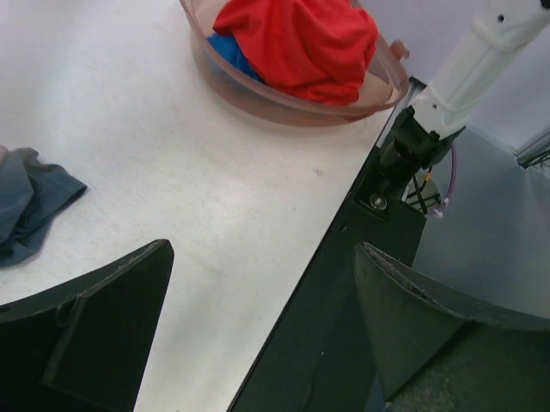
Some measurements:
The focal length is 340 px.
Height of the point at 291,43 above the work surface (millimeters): 122
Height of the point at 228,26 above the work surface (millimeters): 86
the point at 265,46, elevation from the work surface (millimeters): 107
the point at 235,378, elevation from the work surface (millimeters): 0
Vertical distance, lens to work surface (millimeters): 403
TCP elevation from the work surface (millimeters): 269
